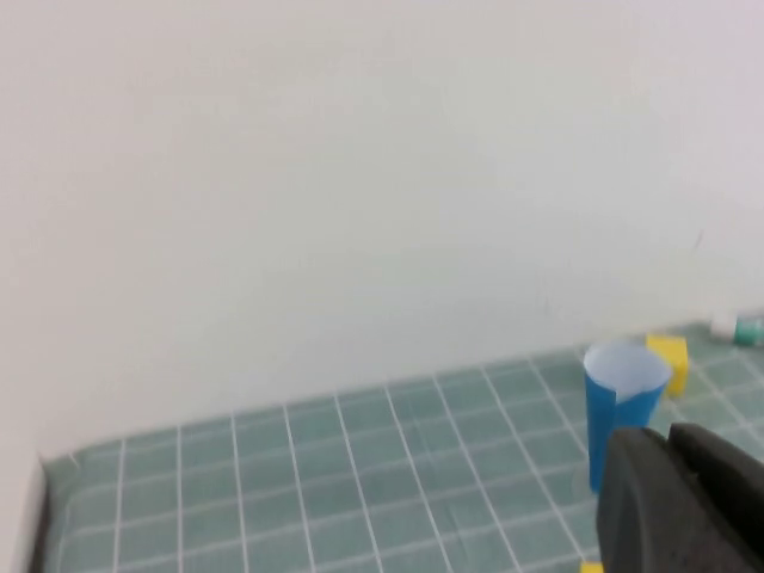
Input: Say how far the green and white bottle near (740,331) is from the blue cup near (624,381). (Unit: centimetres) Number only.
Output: 28.6
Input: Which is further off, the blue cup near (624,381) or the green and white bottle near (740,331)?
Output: green and white bottle
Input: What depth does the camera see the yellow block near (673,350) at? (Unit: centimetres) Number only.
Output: 69.3
